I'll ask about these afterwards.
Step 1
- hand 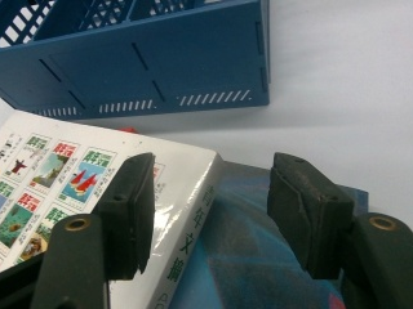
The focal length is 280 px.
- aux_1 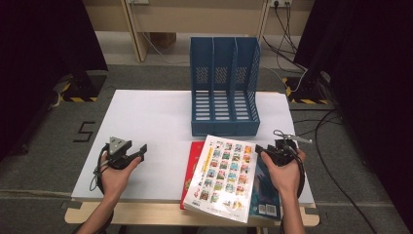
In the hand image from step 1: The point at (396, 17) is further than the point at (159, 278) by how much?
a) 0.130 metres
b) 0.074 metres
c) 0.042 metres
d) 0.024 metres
a) 0.130 metres
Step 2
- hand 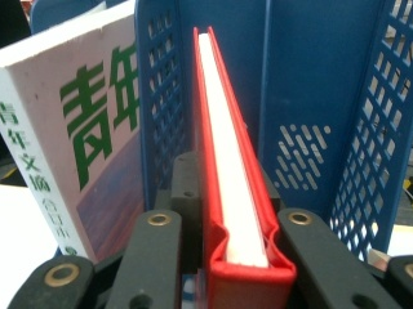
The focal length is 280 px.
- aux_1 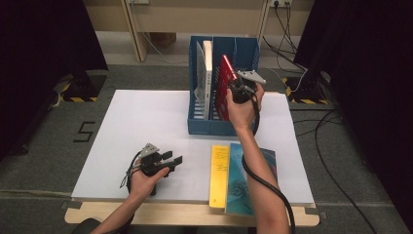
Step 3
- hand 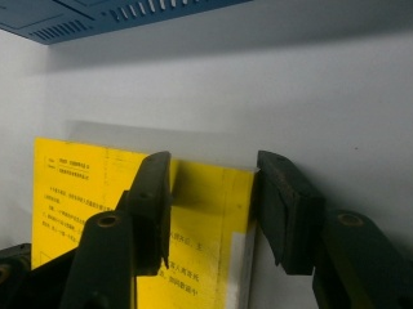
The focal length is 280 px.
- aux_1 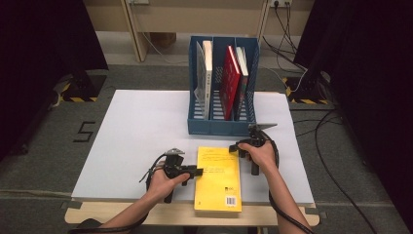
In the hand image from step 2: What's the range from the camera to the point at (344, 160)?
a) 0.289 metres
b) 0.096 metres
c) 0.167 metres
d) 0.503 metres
a) 0.289 metres
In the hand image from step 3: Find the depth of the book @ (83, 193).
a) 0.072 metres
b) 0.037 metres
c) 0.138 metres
c) 0.138 metres
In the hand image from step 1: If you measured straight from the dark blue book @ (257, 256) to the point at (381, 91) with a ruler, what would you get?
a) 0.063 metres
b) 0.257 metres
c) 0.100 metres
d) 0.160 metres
d) 0.160 metres
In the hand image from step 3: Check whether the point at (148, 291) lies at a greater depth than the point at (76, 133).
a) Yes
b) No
b) No
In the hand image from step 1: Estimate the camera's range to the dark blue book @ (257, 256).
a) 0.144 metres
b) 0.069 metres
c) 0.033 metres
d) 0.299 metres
a) 0.144 metres
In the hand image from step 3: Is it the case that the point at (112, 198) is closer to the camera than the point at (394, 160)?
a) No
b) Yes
a) No
